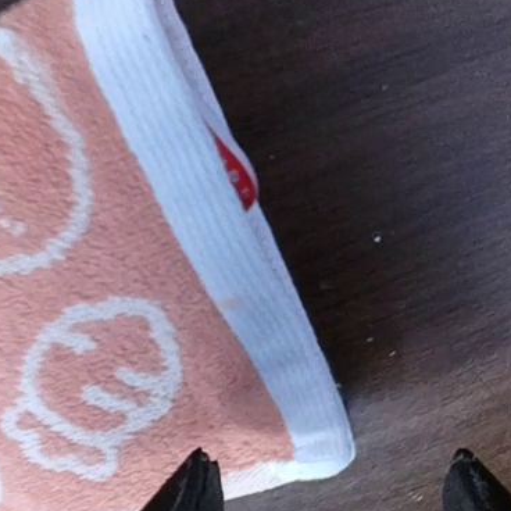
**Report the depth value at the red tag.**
89 mm.

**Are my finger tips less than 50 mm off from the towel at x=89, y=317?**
No.

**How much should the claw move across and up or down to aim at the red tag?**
Left 17 mm, then up 58 mm.

